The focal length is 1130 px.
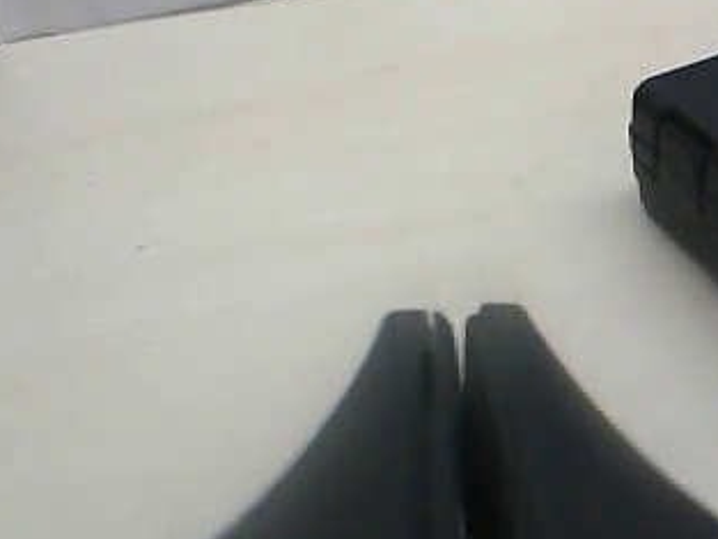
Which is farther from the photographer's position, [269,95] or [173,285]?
[269,95]

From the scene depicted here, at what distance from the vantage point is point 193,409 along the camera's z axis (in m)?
0.409

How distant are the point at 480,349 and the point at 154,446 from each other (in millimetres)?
307

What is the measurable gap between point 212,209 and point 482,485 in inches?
16.56

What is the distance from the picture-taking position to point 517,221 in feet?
1.499

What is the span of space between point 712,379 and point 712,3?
27.8 centimetres

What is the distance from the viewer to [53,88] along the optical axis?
0.633m

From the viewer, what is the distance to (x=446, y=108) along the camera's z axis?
537mm

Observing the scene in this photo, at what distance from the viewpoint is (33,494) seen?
0.393 m

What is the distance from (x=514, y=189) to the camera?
18.67 inches

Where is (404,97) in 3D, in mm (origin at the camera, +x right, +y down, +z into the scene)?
(22, -85, 555)

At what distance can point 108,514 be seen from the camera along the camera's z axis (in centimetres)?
37.9

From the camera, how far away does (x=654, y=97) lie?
40.6 centimetres

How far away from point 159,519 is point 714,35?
1.154 feet

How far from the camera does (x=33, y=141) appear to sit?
1.932 feet

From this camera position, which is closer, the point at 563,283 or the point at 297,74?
the point at 563,283

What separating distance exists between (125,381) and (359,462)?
35.4cm

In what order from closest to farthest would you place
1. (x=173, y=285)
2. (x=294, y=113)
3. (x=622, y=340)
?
(x=622, y=340), (x=173, y=285), (x=294, y=113)

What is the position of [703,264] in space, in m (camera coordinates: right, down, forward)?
(0.127, -0.001, 0.413)

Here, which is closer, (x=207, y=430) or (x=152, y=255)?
(x=207, y=430)

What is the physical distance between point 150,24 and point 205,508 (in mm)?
387

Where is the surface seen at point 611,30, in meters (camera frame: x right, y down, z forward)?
(0.131, -0.123, 0.568)

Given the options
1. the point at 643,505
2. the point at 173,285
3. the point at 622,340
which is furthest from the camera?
the point at 173,285
